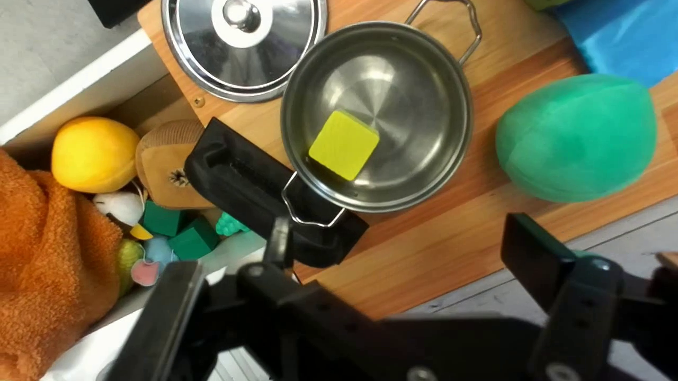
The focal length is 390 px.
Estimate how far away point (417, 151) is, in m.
0.249
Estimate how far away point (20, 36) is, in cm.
84.8
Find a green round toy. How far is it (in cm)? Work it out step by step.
Position in the image: (577, 138)
Opposite edges: (564, 78), (590, 200)
Size in the image = √((590 − 564)² + (200 − 78)²) = 125 px
Real size ≈ 6.6 cm
Depth = focal length × real size ÷ size in the image = 390 × 6.6 ÷ 125 = 20.6 cm
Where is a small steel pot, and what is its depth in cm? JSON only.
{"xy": [418, 121], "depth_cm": 24.5}
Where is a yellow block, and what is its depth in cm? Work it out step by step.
Position in the image: (344, 145)
Opposite edges: (329, 168), (360, 120)
Size in the image = √((360 − 329)² + (168 − 120)²) = 57 px
Real size ≈ 3.4 cm
Depth = focal length × real size ÷ size in the image = 390 × 3.4 ÷ 57 = 23.3 cm
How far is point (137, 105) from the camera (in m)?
0.343
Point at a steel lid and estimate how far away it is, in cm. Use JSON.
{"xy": [270, 59], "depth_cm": 24.5}
